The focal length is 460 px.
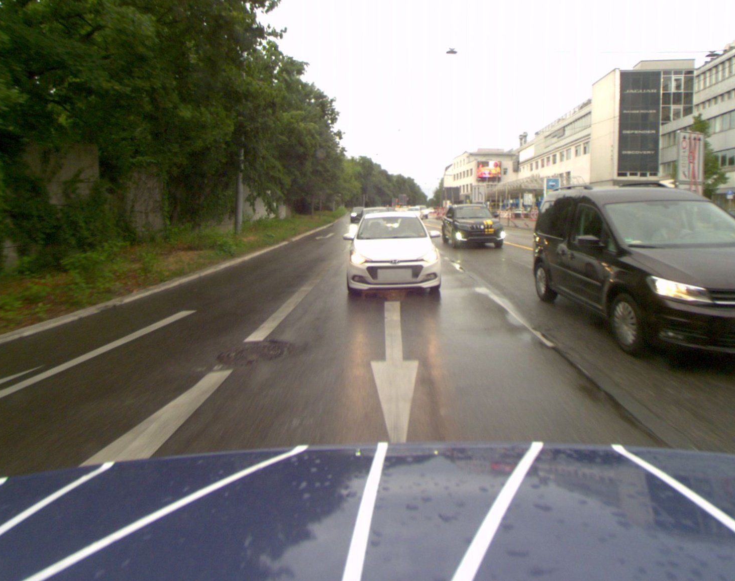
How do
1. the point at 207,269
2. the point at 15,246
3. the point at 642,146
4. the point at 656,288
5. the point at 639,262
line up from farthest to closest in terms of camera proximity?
the point at 642,146 → the point at 207,269 → the point at 15,246 → the point at 639,262 → the point at 656,288

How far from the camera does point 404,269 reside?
8.11 m

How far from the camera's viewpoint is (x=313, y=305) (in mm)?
8237

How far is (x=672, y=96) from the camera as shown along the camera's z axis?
51.5 meters

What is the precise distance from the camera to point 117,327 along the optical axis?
7679 mm

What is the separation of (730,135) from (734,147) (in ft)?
6.00

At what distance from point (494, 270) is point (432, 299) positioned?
12.1 ft

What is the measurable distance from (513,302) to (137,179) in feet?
45.3

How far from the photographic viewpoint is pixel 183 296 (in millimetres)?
9988

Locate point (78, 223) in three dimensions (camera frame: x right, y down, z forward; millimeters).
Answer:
(-6938, -1649, 11177)

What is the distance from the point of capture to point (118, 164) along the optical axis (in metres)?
13.4

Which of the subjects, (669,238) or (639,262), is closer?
(639,262)

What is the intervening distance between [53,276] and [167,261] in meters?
2.89

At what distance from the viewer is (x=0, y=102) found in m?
6.21

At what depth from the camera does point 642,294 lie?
4.28 m

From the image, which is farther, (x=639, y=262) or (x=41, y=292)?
(x=41, y=292)

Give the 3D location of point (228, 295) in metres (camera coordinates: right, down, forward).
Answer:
(-2.83, 0.05, 9.69)

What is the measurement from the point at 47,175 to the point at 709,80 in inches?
2522

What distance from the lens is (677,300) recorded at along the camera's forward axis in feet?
13.2

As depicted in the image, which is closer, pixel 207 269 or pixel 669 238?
pixel 669 238

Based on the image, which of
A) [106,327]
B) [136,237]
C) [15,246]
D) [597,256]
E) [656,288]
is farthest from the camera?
[136,237]

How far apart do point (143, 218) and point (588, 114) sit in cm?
6626

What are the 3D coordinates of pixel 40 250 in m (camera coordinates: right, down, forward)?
(-7.71, -1.01, 11.13)
